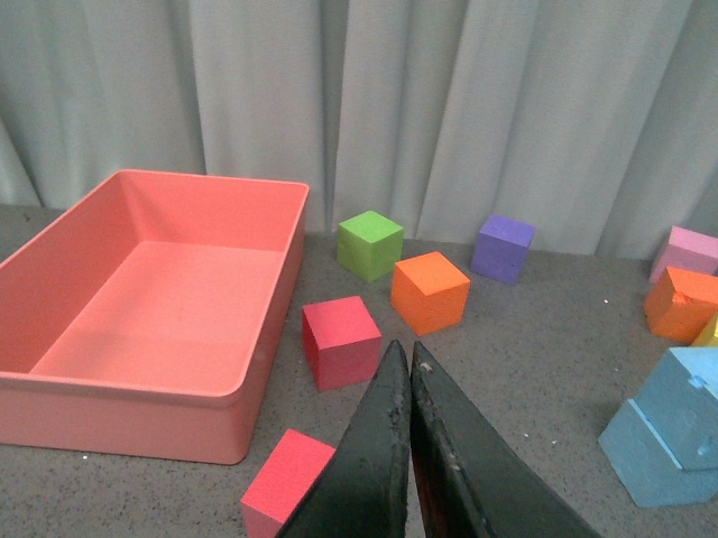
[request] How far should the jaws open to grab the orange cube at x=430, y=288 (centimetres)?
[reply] 9.6 cm.
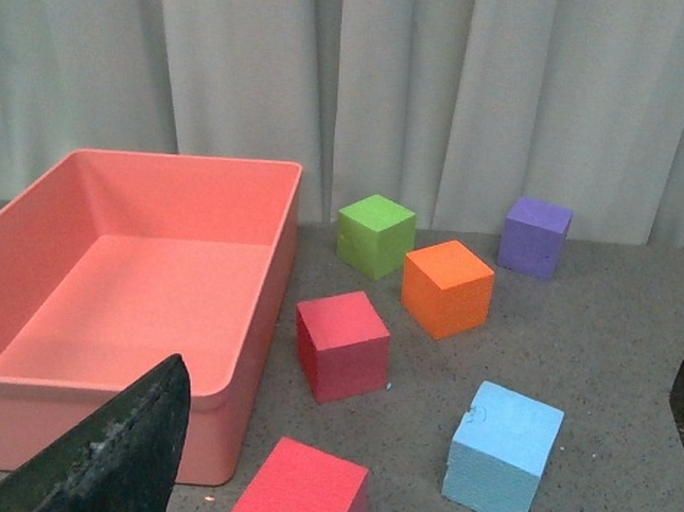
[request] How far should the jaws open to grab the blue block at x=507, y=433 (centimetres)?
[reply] 5.7 cm.
